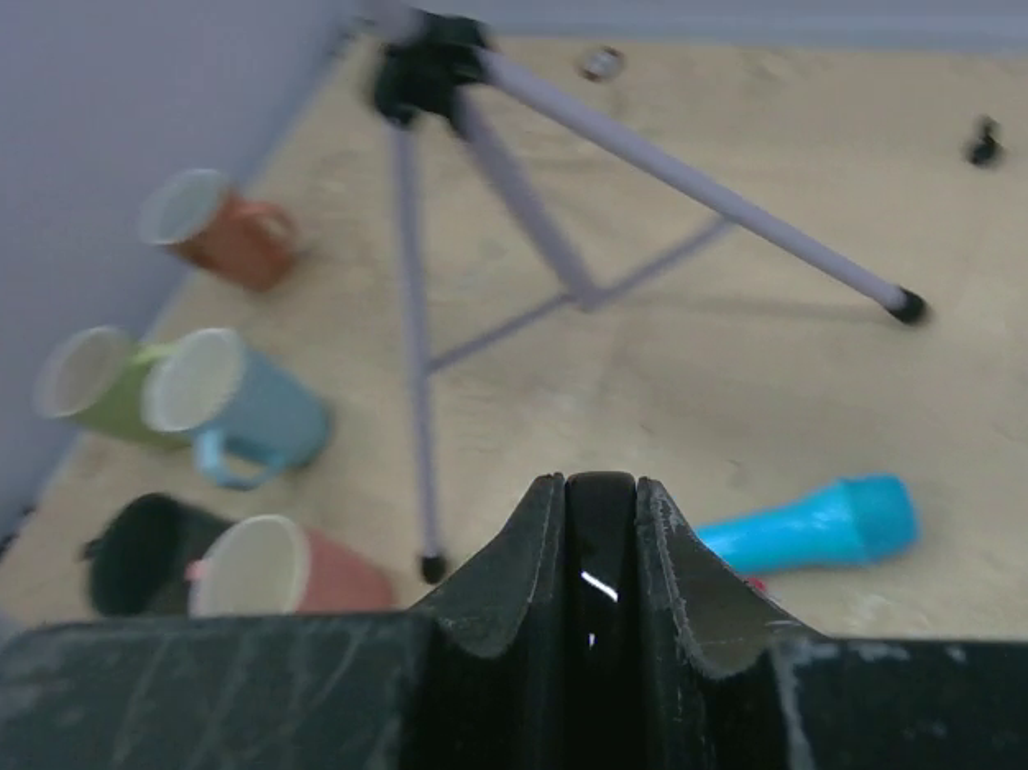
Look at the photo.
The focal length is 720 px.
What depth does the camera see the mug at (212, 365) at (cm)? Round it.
54cm
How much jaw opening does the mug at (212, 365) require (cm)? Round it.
8cm
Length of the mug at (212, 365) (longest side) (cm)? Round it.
12cm
